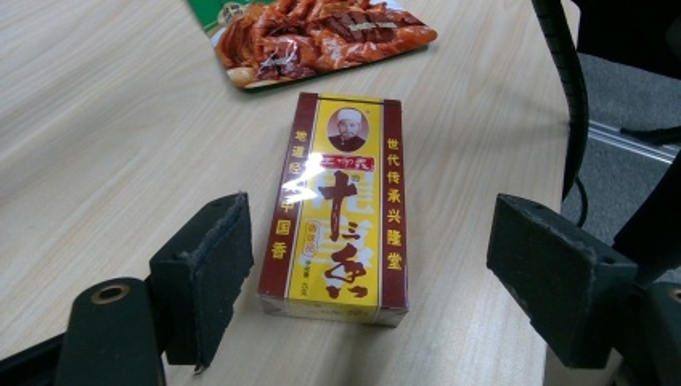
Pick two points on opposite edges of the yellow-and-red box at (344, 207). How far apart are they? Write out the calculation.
Actual span ≈ 5.6 cm
Edge pixels: (276, 201), (403, 213)
Span in the image = √((403 - 276)² + (213 - 201)²) = 128 px
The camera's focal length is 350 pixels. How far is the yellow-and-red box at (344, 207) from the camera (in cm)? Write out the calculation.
Depth = focal length · actual span / span in the image = 350 · 5.6 / 128 = 15.3 cm
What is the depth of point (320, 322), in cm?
15.1
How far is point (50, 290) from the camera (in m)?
0.151
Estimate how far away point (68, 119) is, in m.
0.209
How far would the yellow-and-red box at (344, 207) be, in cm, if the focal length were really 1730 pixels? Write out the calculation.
Depth = focal length · actual span / span in the image = 1730 · 5.6 / 128 = 75.7 cm
